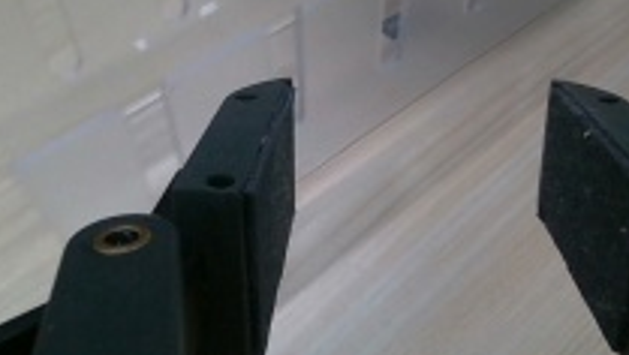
Figure out whether the surface at (573, 73) or the organiser at pixel (344, 31) is nearer the camera.
A) the organiser at pixel (344, 31)
B) the surface at (573, 73)
Answer: A)
Figure out whether the surface at (215, 233) or the surface at (609, 4) is nearer the camera.
A) the surface at (609, 4)
B) the surface at (215, 233)
Answer: B)
Figure out whether the surface at (145, 224) or the surface at (425, 287) is nearer the camera.
A) the surface at (145, 224)
B) the surface at (425, 287)
Answer: A)
